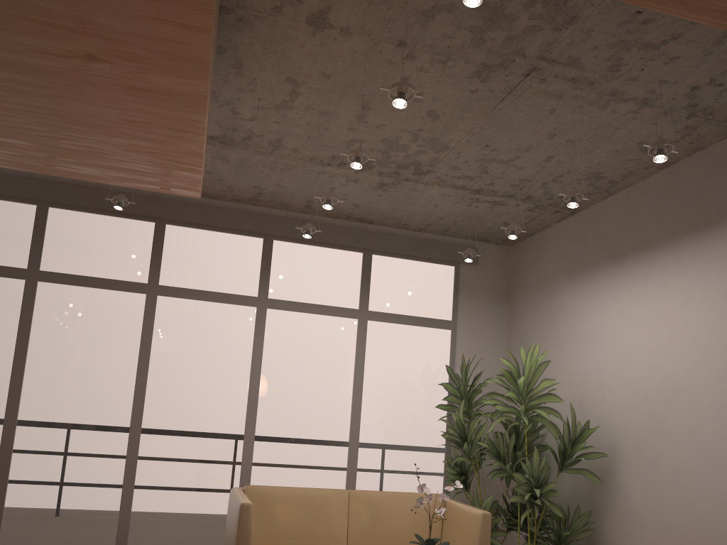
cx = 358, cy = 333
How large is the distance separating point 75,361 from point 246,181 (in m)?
2.21

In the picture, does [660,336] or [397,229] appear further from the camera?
[397,229]

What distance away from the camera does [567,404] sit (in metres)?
5.55

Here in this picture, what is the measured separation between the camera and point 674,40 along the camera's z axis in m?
3.19

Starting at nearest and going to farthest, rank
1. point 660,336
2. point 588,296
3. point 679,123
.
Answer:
point 679,123, point 660,336, point 588,296

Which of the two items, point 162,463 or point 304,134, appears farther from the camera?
point 162,463

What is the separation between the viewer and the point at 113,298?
5720 mm

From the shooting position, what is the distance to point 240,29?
3368 millimetres

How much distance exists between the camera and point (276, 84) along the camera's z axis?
390 centimetres

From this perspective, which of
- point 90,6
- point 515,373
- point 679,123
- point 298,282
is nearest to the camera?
point 90,6

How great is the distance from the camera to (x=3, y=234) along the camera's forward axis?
18.2 ft

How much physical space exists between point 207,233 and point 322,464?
2.48m

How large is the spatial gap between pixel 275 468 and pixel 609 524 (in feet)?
9.63

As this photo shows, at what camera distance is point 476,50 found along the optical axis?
3401 mm

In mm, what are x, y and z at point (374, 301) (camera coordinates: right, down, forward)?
(159, -320, 6385)

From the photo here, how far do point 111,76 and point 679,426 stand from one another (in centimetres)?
399

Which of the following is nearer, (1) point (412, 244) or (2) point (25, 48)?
(2) point (25, 48)

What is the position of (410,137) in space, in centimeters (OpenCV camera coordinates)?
(37, -140, 447)

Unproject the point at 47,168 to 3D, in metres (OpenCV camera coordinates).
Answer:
(-1.72, -0.91, 3.47)

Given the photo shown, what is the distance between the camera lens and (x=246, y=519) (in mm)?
4011

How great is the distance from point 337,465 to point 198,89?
4.27 metres

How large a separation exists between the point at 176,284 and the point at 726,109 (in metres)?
4.55

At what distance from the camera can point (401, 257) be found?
21.4 ft
